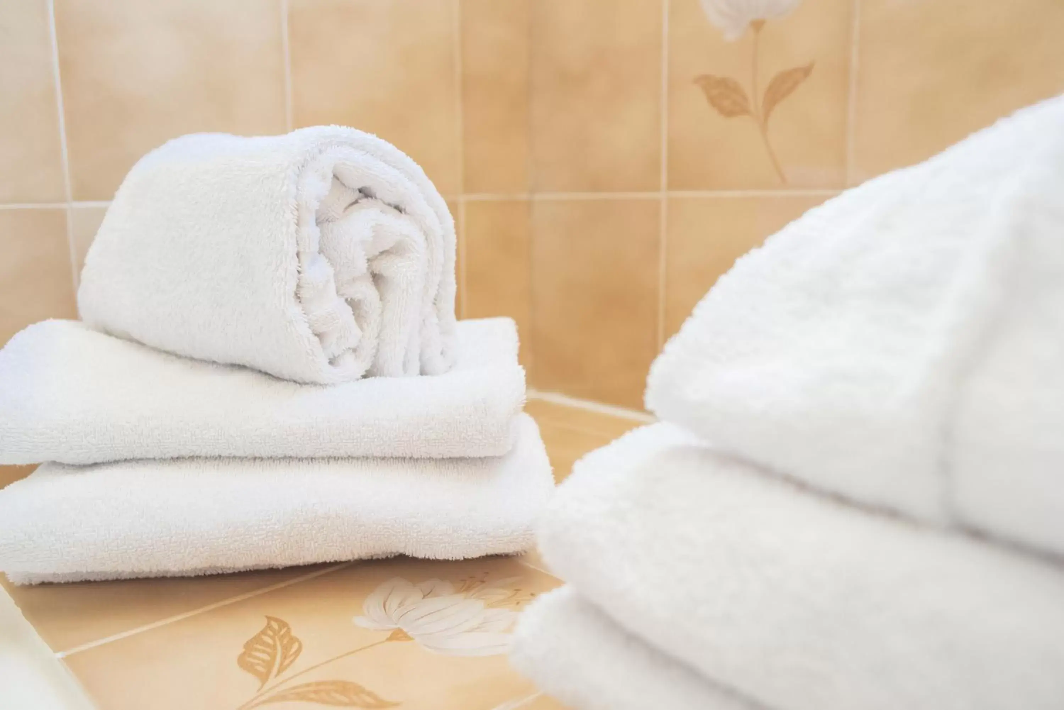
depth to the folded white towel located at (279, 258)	59.2 cm.
